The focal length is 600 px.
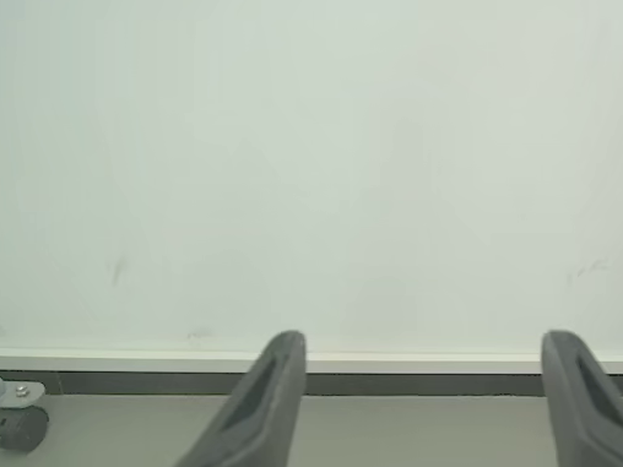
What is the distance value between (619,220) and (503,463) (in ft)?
1.126

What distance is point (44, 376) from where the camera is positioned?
2.691 feet

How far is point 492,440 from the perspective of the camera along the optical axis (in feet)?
2.416

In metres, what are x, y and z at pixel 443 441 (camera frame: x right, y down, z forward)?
(0.173, 0.274, 0.741)

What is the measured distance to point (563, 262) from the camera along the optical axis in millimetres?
719

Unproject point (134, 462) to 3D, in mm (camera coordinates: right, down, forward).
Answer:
(-213, 278, 730)

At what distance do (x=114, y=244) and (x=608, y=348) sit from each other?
2.154 ft

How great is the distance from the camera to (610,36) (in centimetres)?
61.6

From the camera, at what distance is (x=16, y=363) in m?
0.805

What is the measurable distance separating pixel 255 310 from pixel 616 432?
70.5 cm

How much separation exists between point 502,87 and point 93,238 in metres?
0.496

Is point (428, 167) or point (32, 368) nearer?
point (428, 167)

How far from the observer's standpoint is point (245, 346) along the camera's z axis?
0.796 m

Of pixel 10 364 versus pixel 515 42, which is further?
pixel 10 364

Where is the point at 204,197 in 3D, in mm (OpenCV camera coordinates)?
(-117, -38, 721)

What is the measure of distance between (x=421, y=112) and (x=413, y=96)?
1.9 centimetres

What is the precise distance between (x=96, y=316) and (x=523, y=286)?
1.786 ft

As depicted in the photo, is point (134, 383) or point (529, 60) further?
point (134, 383)

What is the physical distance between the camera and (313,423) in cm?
78.0

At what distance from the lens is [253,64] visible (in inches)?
26.00

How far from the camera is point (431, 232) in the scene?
2.353 feet
